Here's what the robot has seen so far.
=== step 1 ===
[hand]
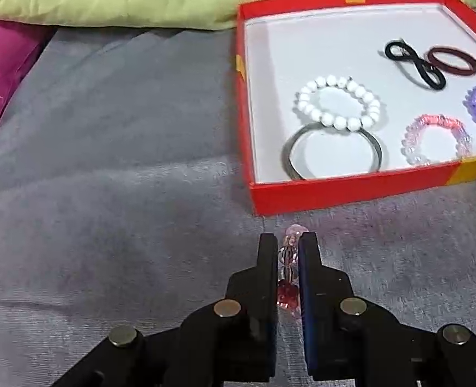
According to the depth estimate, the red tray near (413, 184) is 180 mm from the camera.
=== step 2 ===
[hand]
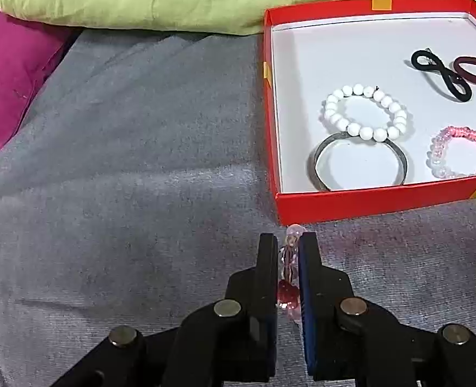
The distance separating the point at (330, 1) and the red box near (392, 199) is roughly 267 mm.
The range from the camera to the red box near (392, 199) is 175 mm.
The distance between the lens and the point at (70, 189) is 263 mm.
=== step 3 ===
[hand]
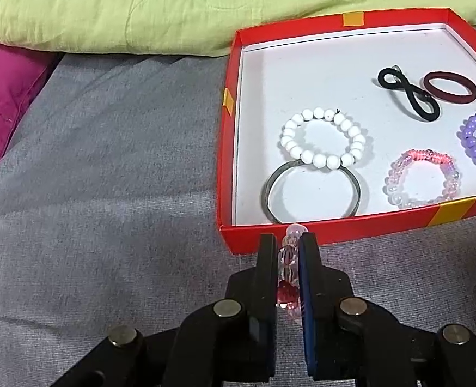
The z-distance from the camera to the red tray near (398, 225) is 178 mm.
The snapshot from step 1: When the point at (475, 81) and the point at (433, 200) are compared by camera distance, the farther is the point at (475, 81).
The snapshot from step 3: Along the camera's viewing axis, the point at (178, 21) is 341 mm out.
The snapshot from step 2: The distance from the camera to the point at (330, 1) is 322 mm.
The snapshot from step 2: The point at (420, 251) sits 170 mm from the camera.
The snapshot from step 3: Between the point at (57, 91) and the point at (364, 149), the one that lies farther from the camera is the point at (57, 91).
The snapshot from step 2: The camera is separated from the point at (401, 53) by 277 mm.
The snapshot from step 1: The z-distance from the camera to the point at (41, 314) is 186 mm.
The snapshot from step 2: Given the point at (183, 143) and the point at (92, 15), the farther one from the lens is the point at (92, 15).
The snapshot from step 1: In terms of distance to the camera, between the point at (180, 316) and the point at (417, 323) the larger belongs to the point at (180, 316).
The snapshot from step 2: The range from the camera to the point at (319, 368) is 70 mm.
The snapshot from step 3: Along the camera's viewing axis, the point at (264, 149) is 255 mm out.
